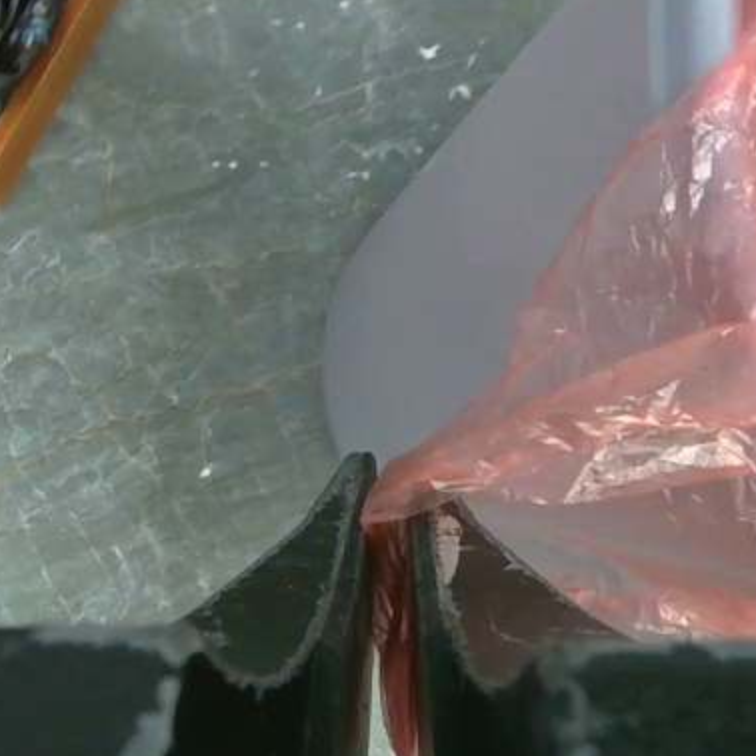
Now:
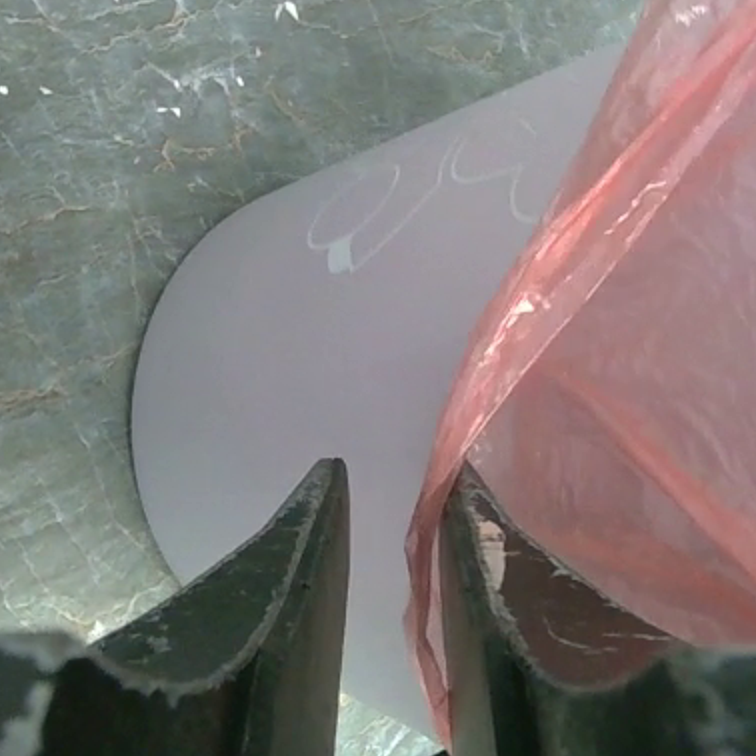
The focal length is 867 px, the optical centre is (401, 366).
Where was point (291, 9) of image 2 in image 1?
[463, 90]
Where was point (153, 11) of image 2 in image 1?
[347, 100]
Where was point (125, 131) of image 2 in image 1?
[323, 191]
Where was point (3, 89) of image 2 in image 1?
[233, 164]
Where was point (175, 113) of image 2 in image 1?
[363, 176]
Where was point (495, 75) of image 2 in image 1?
hidden
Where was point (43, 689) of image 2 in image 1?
on the gripper
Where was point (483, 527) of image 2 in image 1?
on the gripper
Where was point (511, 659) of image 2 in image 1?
on the gripper
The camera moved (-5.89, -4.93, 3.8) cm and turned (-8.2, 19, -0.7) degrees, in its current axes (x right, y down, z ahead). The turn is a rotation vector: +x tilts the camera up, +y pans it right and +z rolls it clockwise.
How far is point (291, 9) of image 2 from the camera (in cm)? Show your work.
In image 1: (463, 90)
Lens distortion: small
Corrected for the turn = (463, 90) rotated by (8.2, -19, 0.7) degrees = (169, -68)
Parallax in x = 169 − 291 = -122 px
Pixels from centre = 169 − 401 = -232 px
Depth = (focal length × move right − pixels from centre × move ahead) ÷ parallax = (867 × (-5.89) − (-232) × 3.8) ÷ (-122) = (-5106.63 − (-881.6)) ÷ (-122) = -4225.03 ÷ (-122) = 34.6 cm
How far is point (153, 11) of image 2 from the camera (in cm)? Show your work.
In image 1: (347, 100)
Lens distortion: small
Corrected for the turn = (347, 100) rotated by (8.2, -19, 0.7) degrees = (32, -76)
Parallax in x = 32 − 153 = -121 px
Pixels from centre = 32 − 401 = -369 px
Depth = (focal length × move right − pixels from centre × move ahead) ÷ parallax = (867 × (-5.89) − (-369) × 3.8) ÷ (-121) = (-5106.63 − (-1402.2)) ÷ (-121) = -3704.43 ÷ (-121) = 30.6 cm
